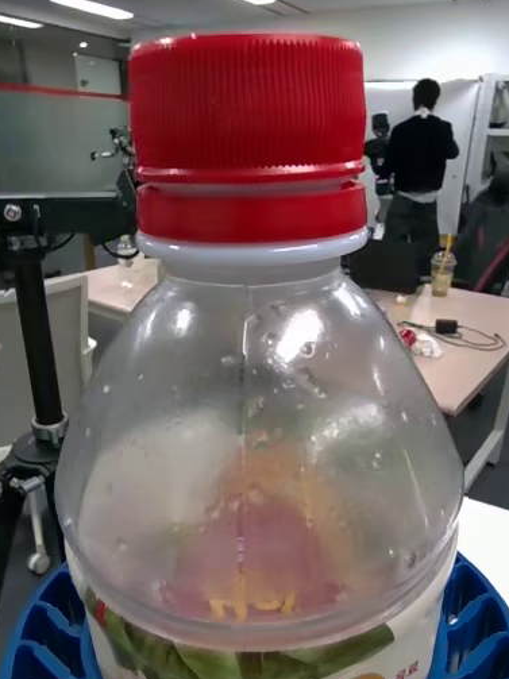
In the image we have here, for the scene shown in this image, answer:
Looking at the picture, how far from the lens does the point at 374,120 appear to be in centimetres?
472.6

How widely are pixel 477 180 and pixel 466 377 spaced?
4.91 metres

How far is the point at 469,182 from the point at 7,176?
5.63 meters

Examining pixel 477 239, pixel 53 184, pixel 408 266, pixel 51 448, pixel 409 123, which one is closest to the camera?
pixel 51 448

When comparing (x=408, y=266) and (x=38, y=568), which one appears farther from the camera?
(x=408, y=266)

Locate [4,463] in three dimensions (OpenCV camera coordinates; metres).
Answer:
(-0.308, 0.154, 0.653)

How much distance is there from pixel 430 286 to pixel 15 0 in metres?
6.78

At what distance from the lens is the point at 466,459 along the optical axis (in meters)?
2.31

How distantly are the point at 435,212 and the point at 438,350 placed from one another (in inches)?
123.53

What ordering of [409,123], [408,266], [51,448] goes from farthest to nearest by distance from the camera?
[409,123] > [408,266] > [51,448]

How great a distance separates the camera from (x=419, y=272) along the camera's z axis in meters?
2.18

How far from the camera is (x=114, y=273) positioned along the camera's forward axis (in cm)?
245.6

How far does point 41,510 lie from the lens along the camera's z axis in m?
1.89

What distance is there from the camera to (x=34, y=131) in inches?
279.35

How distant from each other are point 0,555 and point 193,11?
758.1cm

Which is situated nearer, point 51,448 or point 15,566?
point 51,448

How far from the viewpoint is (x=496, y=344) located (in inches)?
64.22

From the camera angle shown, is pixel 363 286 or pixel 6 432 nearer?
pixel 6 432

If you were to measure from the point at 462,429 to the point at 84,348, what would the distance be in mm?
1816

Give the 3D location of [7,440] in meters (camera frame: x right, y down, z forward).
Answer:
(-0.794, 0.327, 1.706)

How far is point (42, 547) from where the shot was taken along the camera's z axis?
5.726 ft

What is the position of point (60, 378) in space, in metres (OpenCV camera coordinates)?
(-0.639, 0.130, 1.755)

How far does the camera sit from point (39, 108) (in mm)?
7093
